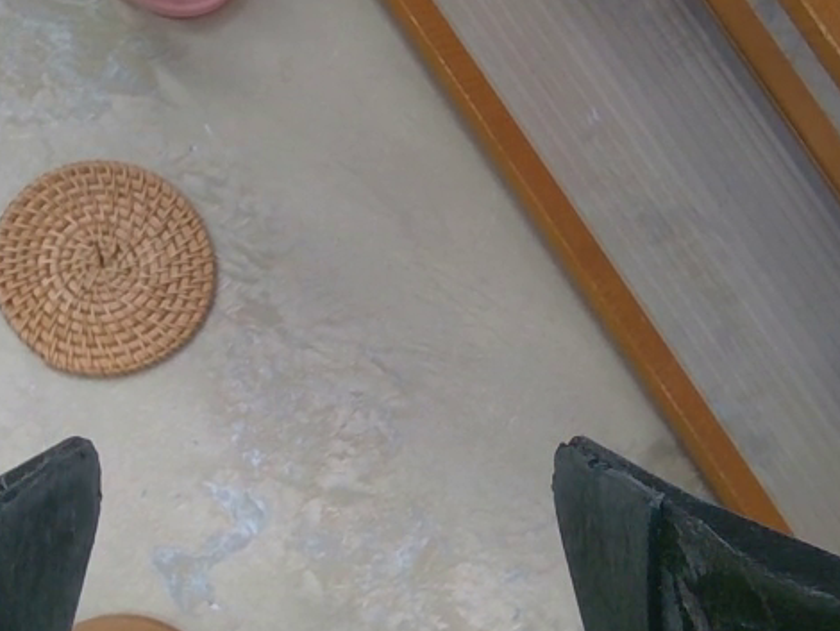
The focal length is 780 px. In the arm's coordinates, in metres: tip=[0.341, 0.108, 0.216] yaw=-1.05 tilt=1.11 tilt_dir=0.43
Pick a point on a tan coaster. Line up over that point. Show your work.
Tan coaster: at (100, 252)
Spot straight below the gripper: (245, 501)
Error right in the image ≈ -0.068 m
Error up in the image ≈ 0.108 m
Image right, in the arm's axes = (cos(yaw), sin(yaw)) = (cos(-1.05), sin(-1.05)) = (0.498, -0.867)
Image up, in the arm's axes = (-sin(yaw), cos(yaw)) = (0.867, 0.498)
Move = error right × image right + error up × image up = -0.068 × (0.498, -0.867) + 0.108 × (0.867, 0.498) = (0.060, 0.113) m
New position = tip + move = (0.341, 0.108) + (0.060, 0.113) = (0.401, 0.221) m
Length of the move = √(0.060² + 0.113²) = 0.128 m
Lined up already (within 0.02 m)? 0.128 ≥ 0.02, so no
